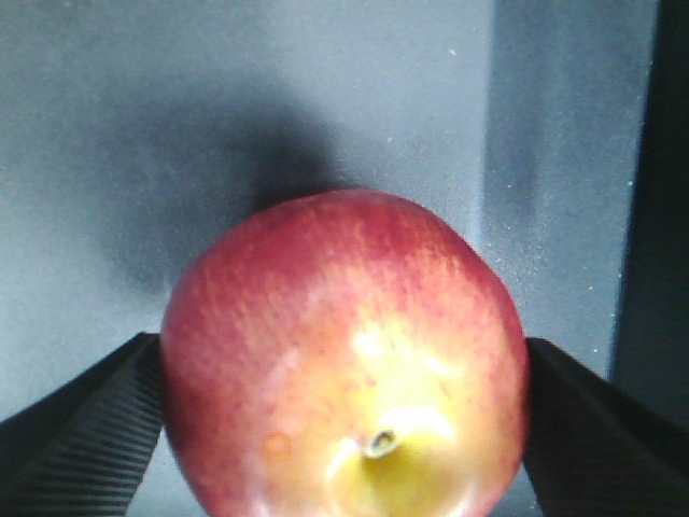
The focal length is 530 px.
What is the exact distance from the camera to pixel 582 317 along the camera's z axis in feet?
0.532

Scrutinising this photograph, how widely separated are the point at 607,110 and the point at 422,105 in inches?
1.98

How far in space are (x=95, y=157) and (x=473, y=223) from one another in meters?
0.097

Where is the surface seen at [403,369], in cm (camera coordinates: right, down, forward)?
(1.0, 2.1, 8.8)

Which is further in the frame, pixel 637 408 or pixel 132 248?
pixel 132 248

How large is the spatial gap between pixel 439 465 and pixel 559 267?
83 millimetres

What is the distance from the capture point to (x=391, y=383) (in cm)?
8.8

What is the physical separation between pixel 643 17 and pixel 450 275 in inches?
3.70

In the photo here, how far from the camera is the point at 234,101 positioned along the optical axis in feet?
0.419

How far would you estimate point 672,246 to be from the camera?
151 mm

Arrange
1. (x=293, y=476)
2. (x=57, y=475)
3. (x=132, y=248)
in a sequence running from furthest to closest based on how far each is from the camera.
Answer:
(x=132, y=248)
(x=293, y=476)
(x=57, y=475)

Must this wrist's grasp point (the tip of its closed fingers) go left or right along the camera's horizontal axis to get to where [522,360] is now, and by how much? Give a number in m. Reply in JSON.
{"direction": "right", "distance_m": 0.033}

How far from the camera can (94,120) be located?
0.124 m

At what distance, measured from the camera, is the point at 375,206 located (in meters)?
0.102

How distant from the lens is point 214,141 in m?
0.130

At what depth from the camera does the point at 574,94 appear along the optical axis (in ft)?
0.457

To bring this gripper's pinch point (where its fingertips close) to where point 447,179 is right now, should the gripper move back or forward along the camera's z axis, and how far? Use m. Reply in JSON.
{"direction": "forward", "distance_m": 0.021}

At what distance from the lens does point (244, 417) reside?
8.5 centimetres

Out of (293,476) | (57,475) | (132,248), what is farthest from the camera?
(132,248)

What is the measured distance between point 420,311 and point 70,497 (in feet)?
0.179

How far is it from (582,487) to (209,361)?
0.185 feet

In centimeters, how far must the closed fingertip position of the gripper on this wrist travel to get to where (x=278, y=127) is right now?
6.2

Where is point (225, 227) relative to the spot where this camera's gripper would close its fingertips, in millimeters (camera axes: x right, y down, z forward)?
(-31, -34, 17)

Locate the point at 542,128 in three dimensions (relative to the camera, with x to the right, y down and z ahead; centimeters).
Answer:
(5.2, -3.0, 14.1)

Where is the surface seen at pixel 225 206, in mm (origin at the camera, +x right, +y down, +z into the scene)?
(-30, -9, 136)

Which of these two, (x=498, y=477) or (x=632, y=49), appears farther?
(x=632, y=49)

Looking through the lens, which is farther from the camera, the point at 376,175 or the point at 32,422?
the point at 376,175
